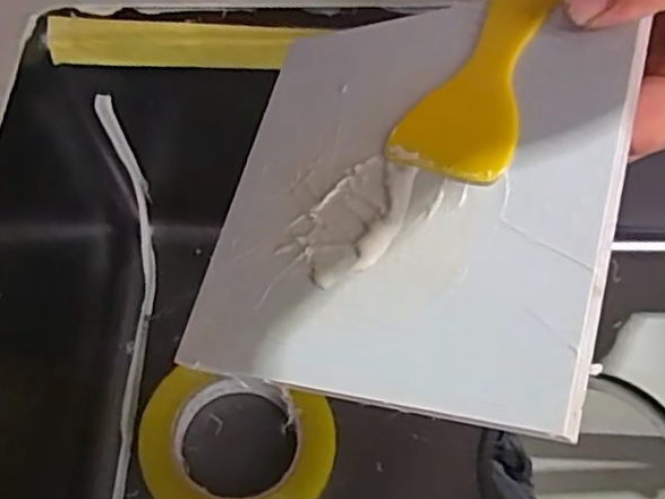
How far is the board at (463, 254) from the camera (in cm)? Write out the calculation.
Endpoints: (466, 5), (391, 409)
Physical span ≈ 14.3 cm
Span in pixels = √((466 − 391)² + (409 − 5)²) = 411 px
Focal length ≈ 730 px
Depth = focal length × physical span / span in pixels = 730 × 14.3 / 411 = 25.4 cm
